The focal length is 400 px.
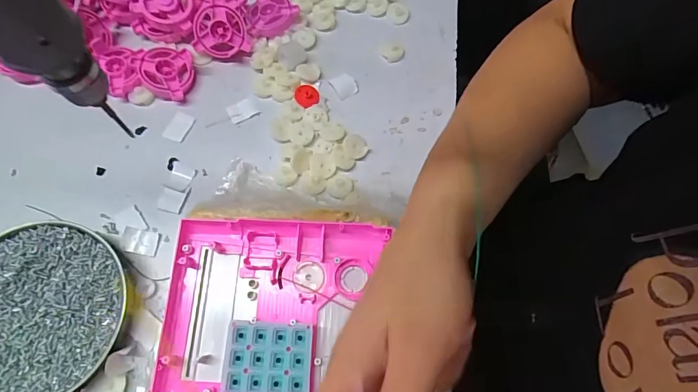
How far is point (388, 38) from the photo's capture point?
1.389 feet

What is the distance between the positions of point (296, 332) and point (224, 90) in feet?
0.801

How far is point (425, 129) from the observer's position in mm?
388

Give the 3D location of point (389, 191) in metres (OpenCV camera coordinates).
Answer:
(0.037, -0.004, 0.367)

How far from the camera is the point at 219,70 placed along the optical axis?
404mm

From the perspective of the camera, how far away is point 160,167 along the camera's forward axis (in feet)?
1.200

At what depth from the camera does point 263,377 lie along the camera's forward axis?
0.275 meters

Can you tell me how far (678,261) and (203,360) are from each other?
0.951 feet

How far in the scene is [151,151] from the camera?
372 mm

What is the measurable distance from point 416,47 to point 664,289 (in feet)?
1.016

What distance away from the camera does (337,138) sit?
1.255ft

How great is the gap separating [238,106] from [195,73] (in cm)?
5.9

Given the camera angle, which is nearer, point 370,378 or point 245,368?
point 370,378

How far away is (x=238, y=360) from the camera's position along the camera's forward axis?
0.279 meters

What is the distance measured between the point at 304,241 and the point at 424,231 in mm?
126

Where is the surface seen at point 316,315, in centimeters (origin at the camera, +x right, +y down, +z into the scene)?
(-2.4, 8.9, 30.0)

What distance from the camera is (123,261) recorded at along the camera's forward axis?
1.103 ft

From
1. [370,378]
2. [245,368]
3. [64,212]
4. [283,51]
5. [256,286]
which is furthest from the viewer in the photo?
[283,51]

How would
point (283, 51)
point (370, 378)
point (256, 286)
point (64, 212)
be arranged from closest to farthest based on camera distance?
point (370, 378)
point (256, 286)
point (64, 212)
point (283, 51)

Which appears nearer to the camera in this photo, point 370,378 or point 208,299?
point 370,378

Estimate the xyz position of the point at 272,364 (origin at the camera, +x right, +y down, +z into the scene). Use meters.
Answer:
(-0.053, 0.116, 0.278)

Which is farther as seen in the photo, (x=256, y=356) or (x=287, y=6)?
(x=287, y=6)

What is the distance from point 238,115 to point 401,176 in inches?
6.51
